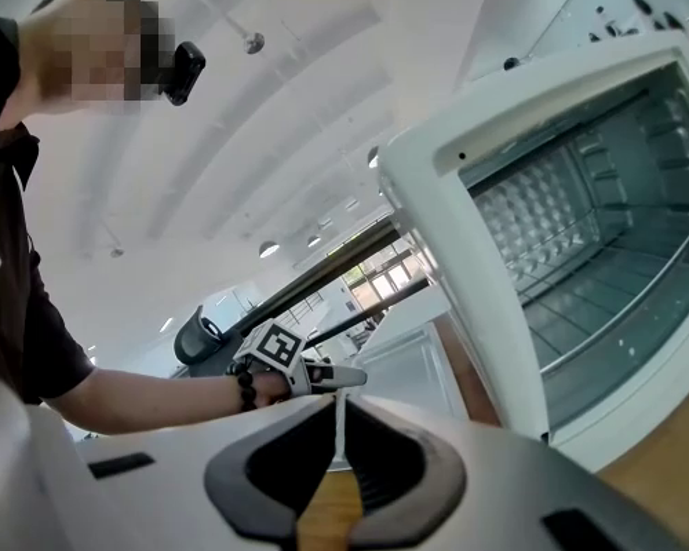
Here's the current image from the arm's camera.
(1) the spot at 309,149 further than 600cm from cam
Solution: No.
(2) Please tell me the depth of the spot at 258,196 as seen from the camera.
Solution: 453cm.
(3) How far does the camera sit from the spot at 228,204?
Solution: 411cm.
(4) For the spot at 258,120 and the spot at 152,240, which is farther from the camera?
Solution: The spot at 152,240.
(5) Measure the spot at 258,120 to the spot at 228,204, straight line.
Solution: 198cm.
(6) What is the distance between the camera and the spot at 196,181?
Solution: 306cm.
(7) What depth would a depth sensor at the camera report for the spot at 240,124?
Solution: 269cm.
